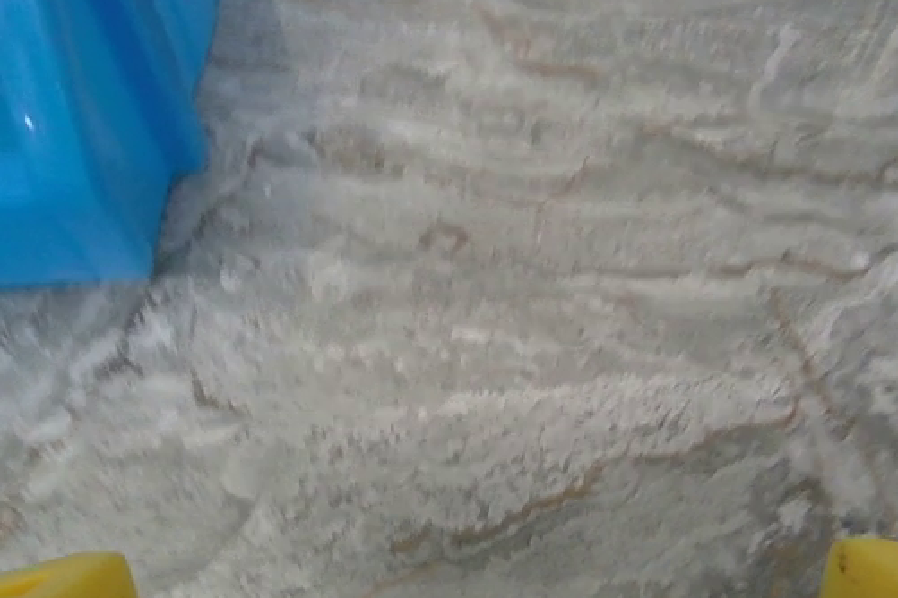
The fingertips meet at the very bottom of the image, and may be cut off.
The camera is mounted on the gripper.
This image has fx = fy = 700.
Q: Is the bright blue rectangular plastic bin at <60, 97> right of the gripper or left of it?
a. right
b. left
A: b
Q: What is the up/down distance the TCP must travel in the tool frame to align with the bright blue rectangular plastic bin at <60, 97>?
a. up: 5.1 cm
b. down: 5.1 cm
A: a
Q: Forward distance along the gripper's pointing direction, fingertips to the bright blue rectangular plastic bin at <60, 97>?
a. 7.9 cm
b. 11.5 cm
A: a
